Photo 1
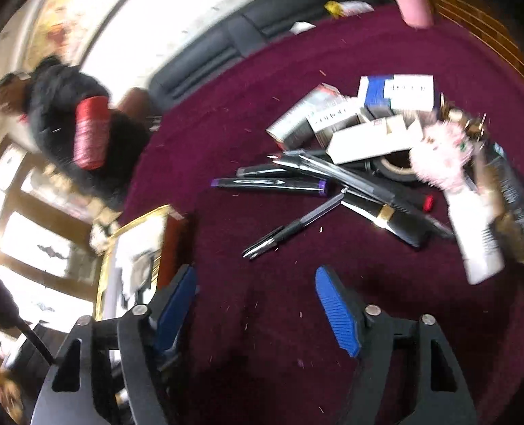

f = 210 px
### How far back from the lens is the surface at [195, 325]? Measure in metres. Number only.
0.200

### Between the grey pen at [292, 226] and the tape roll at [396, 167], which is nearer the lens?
tape roll

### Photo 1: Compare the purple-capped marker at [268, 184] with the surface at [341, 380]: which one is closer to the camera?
surface at [341, 380]

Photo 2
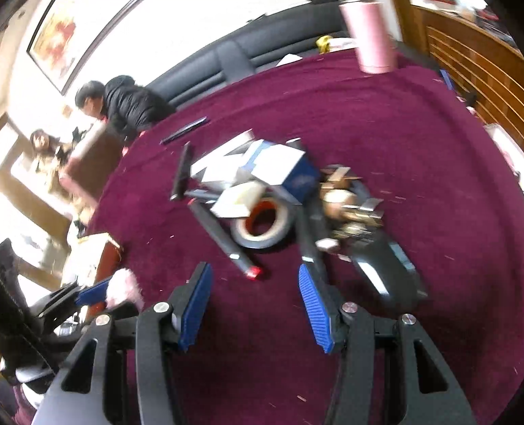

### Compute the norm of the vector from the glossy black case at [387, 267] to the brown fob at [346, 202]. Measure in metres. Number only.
0.060

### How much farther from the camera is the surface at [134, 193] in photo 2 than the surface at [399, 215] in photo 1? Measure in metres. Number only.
0.274

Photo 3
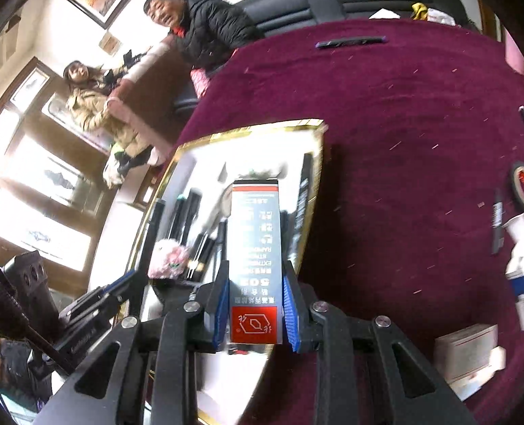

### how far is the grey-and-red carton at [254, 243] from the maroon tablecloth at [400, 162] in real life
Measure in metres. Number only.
0.174

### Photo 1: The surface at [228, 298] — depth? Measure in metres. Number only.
0.192

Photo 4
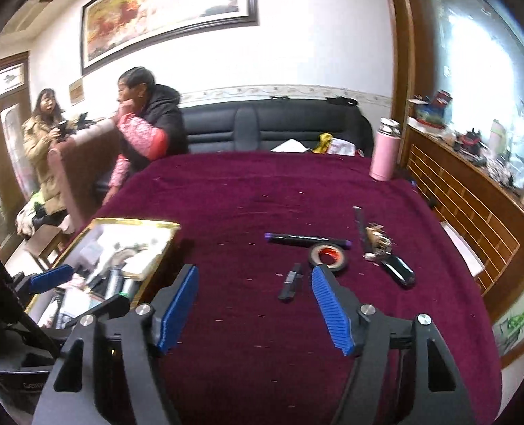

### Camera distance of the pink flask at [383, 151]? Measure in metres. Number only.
0.493

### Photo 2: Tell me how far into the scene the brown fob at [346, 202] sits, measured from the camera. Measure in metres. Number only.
0.156

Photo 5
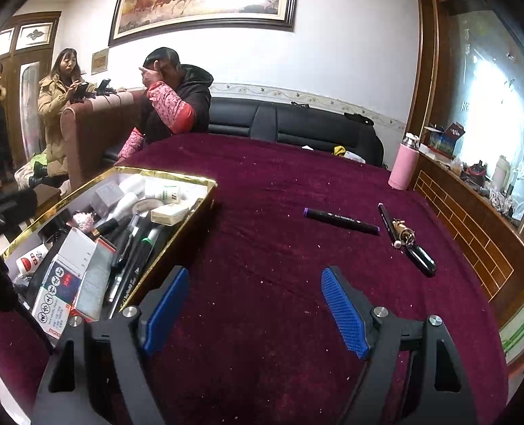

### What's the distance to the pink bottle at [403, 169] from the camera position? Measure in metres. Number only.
0.516

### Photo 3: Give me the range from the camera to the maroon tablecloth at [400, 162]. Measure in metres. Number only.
0.175

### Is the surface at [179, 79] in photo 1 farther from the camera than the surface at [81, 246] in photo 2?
Yep.

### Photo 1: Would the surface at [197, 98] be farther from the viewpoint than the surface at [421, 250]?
Yep.

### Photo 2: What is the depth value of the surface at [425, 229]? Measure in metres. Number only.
0.134

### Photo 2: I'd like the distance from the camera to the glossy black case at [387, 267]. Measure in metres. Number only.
0.123

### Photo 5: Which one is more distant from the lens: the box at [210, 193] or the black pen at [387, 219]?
black pen

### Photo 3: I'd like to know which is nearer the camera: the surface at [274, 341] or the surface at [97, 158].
surface at [274, 341]

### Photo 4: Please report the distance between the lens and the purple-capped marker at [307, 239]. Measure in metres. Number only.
0.345

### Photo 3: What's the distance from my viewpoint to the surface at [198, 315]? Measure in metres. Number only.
0.072

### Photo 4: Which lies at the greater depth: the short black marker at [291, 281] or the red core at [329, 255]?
red core

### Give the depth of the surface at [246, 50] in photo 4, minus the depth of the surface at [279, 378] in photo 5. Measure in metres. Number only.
1.145

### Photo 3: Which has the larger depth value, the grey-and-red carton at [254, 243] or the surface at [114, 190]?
surface at [114, 190]

